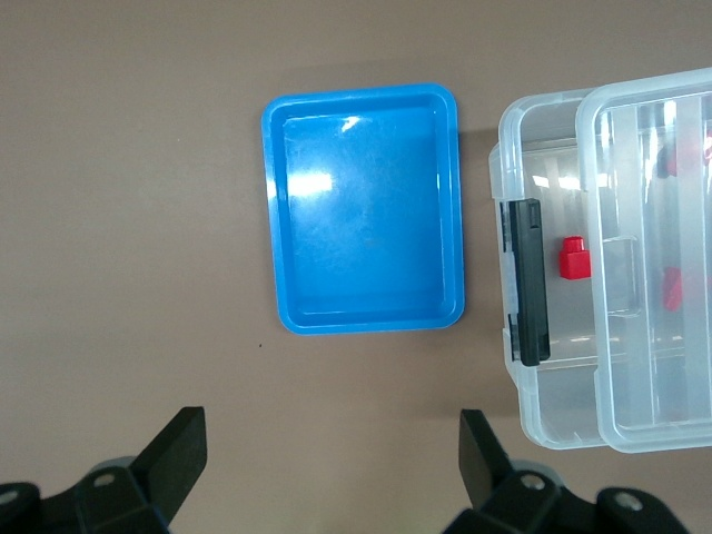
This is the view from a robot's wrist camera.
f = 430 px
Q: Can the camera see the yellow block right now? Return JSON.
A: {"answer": false}
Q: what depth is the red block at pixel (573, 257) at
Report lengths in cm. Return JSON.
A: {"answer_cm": 57.9}
